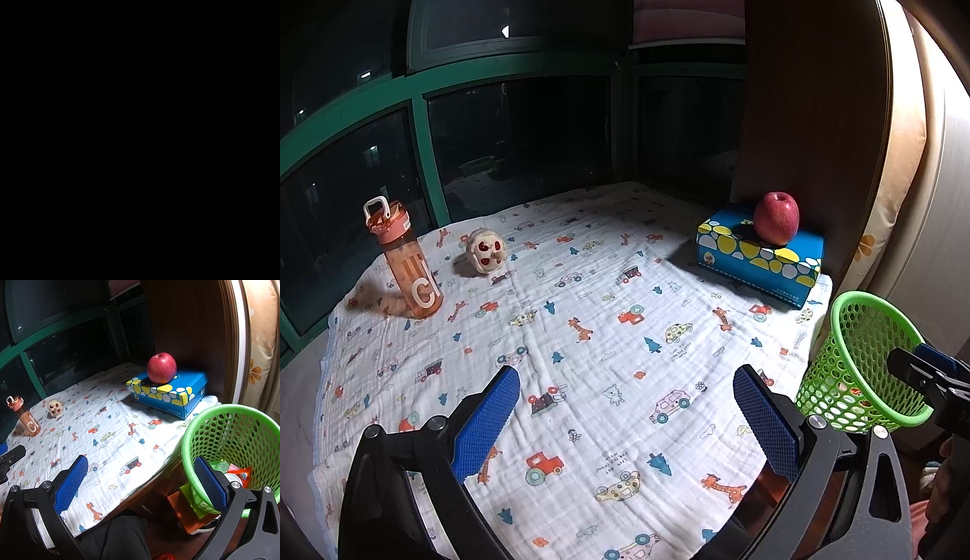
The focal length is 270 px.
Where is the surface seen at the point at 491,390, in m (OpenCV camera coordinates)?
(-0.051, 0.038, 0.089)

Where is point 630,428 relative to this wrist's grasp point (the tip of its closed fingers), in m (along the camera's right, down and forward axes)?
(0.007, 0.112, 0.130)

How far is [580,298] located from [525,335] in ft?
0.36

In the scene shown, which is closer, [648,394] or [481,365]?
[648,394]

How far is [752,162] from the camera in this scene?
0.46 meters

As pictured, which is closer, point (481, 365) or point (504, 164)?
point (481, 365)

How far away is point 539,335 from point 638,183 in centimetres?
66.9

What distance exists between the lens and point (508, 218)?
0.64 m

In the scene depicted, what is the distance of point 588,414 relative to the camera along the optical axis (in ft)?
0.90

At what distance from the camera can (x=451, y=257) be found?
0.54 m

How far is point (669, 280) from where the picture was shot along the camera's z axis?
457 millimetres

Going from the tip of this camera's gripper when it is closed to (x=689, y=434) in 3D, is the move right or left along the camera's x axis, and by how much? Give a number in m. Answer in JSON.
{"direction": "right", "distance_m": 0.069}

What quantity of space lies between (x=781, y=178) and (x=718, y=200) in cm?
27.8

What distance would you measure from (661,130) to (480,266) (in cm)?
66.0

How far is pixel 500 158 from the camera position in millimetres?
578

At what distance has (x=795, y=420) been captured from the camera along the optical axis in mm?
67

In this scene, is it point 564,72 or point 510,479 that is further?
point 564,72

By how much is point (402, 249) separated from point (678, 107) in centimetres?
77.2

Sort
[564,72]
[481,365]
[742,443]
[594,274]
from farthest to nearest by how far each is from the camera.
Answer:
[564,72] > [594,274] > [481,365] > [742,443]

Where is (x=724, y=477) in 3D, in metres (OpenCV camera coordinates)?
(0.101, 0.186, 0.204)

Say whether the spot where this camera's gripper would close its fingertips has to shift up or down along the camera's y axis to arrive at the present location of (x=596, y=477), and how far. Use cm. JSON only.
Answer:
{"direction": "down", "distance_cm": 14.9}

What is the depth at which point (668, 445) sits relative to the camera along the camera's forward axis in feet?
0.79

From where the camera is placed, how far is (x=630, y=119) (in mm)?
754

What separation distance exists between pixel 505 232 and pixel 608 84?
57.3cm

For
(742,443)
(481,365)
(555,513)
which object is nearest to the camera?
(555,513)

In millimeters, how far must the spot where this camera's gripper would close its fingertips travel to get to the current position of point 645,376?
196

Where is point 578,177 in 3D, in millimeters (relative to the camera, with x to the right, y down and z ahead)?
(-145, -369, 782)
